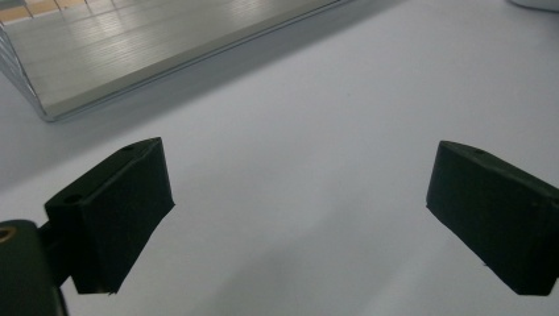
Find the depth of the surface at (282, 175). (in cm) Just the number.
18.1
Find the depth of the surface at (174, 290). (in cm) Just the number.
13.7
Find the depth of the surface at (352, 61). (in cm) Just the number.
26.3
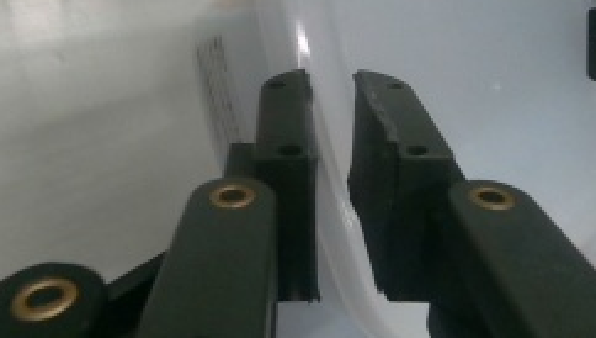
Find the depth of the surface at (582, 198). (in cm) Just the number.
17.1
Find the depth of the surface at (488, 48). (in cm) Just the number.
16.0
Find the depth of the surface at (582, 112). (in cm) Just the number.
17.2
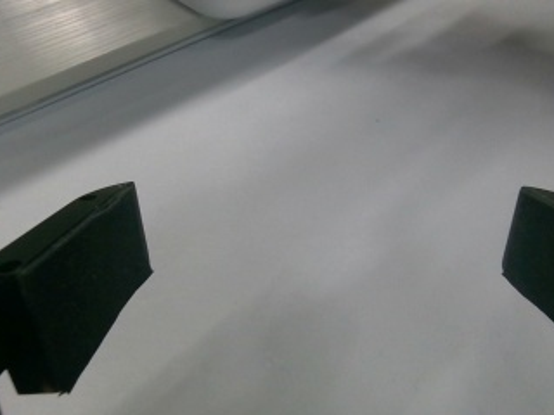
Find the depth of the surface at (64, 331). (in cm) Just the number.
6.8
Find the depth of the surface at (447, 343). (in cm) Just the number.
12.8
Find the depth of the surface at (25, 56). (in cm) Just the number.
20.3
